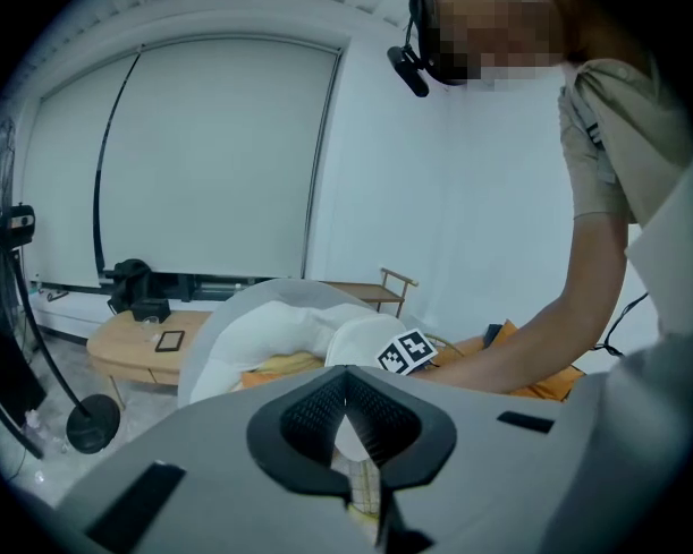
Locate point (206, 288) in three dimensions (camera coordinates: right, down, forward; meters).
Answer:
(-1.160, 0.092, 1.179)

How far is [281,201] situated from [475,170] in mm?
1502

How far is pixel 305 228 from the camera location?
1.15 meters

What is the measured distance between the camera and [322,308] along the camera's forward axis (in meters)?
0.53

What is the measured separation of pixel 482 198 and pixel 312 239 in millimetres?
1303

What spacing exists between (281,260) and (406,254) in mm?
956

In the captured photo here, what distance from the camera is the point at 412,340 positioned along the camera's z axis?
293 mm

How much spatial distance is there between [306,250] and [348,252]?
0.952ft

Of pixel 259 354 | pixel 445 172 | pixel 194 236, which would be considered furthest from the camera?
pixel 445 172

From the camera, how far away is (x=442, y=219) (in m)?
1.35

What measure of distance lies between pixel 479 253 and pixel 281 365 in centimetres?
142.5

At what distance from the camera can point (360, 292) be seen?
1010mm

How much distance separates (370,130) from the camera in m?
0.91

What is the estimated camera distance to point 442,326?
4.456 ft

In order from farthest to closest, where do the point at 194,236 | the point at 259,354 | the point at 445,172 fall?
the point at 445,172, the point at 194,236, the point at 259,354

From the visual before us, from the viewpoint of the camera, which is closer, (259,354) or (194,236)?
(259,354)

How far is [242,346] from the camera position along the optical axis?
0.41 meters

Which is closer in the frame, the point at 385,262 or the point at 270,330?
the point at 270,330

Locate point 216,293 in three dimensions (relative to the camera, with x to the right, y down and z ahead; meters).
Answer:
(-1.041, 0.134, 1.158)

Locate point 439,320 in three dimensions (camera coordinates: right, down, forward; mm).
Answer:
(832, 384, 1394)

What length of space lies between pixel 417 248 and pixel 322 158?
98.6 cm

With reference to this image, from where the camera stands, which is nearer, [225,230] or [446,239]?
[225,230]

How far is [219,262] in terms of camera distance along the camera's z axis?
1.01 m
